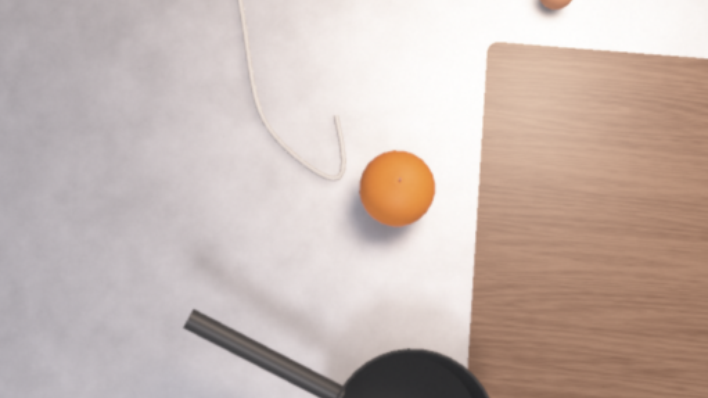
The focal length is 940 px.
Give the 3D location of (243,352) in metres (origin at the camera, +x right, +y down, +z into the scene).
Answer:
(-0.109, 0.151, 0.914)

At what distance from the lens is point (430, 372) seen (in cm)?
102.1

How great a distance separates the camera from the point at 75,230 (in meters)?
1.05

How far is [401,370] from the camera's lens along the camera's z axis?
102.0cm

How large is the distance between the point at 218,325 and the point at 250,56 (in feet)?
1.10

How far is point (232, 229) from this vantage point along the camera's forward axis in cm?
105.2

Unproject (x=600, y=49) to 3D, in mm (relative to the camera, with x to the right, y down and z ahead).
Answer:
(287, -174, 1100)

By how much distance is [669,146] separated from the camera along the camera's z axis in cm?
107.8

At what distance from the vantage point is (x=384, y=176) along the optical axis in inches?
38.96

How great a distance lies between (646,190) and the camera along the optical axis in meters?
1.07

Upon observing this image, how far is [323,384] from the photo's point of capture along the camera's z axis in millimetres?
924

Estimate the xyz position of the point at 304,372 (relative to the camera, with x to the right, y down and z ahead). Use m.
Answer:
(-0.050, 0.172, 0.923)

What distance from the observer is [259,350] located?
91.7 centimetres
